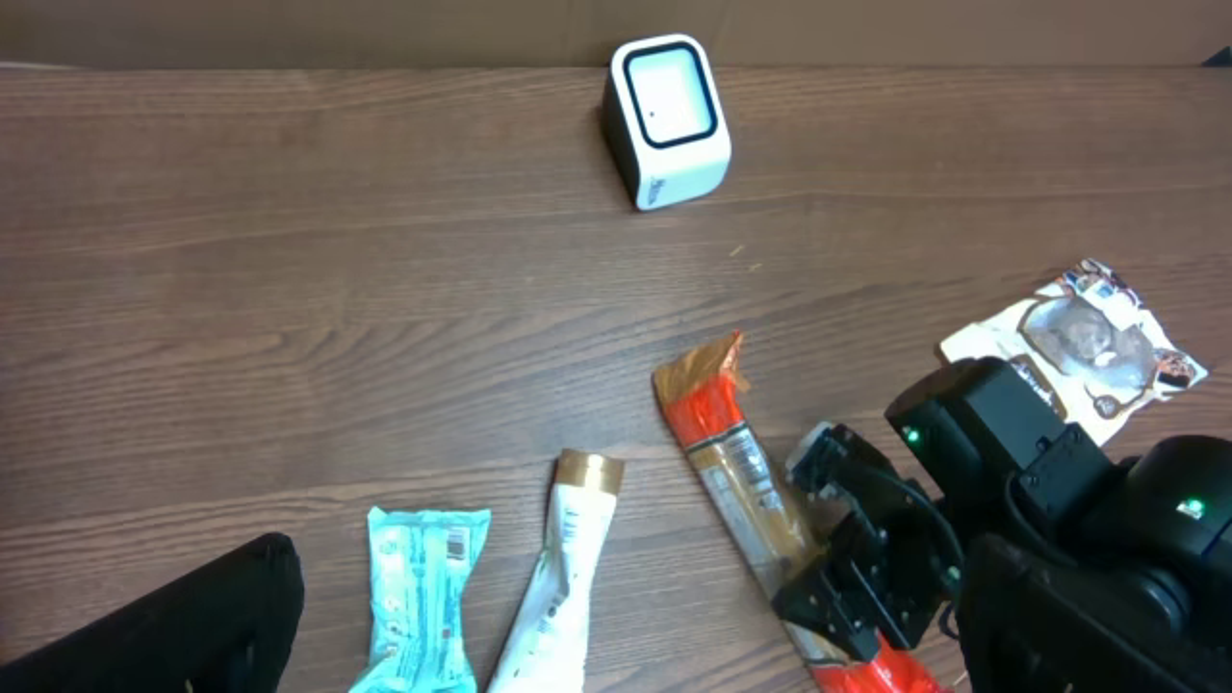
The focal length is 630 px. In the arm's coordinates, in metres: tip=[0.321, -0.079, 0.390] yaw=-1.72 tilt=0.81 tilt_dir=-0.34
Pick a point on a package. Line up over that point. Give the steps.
Package: pixel (426, 545)
Spot straight below the gripper: (511, 566)
Error right in the picture: about -0.061 m
Error up in the picture: about 0.013 m
Picture right, in the arm's axes = (cos(yaw), sin(yaw)) = (cos(-1.72), sin(-1.72)) = (-0.149, -0.989)
Picture up, in the arm's axes = (-sin(yaw), cos(yaw)) = (0.989, -0.149)
Move = error right * picture right + error up * picture up = -0.061 * (-0.149, -0.989) + 0.013 * (0.989, -0.149) = (0.022, 0.058) m
Target = tip + move = (0.321, -0.079) + (0.022, 0.058) = (0.343, -0.021) m
Length of the move = sqrt(0.022^2 + 0.058^2) = 0.062 m
Lined up before the move (within 0.02 m)? 0.062 >= 0.02, so no
